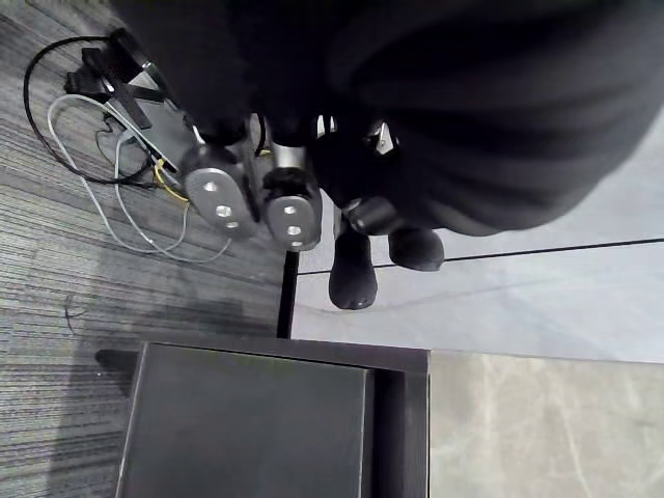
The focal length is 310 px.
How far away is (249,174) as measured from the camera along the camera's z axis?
8.9cm

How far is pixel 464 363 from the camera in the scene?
187mm

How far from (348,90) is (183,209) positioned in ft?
2.432

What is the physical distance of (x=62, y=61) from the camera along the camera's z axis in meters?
0.555

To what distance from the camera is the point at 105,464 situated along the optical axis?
53.3 cm

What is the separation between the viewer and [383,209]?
0.083 m

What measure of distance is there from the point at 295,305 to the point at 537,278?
58.0 cm

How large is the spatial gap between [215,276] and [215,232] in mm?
106

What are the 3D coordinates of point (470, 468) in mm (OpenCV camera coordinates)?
(71, 116, 173)

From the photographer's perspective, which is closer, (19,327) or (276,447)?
(276,447)

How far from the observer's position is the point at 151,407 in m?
0.355

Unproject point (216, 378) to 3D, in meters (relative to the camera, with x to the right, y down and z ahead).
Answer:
(-0.123, 0.117, 0.306)

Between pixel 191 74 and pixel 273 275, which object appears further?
pixel 273 275

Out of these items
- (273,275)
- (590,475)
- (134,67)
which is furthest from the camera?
(273,275)

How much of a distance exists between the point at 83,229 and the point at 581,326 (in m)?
0.870

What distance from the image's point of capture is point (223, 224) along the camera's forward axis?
4.20 inches

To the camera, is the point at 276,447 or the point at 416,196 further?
the point at 276,447

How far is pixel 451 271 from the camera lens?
655mm

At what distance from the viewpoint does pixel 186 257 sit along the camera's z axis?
27.29 inches

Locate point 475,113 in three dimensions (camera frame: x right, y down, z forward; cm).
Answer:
(2.0, -2.2, 4.7)

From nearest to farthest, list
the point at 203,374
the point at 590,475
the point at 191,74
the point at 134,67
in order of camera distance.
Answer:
the point at 191,74 → the point at 590,475 → the point at 203,374 → the point at 134,67

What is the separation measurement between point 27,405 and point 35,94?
50.4cm

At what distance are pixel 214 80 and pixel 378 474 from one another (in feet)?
0.739
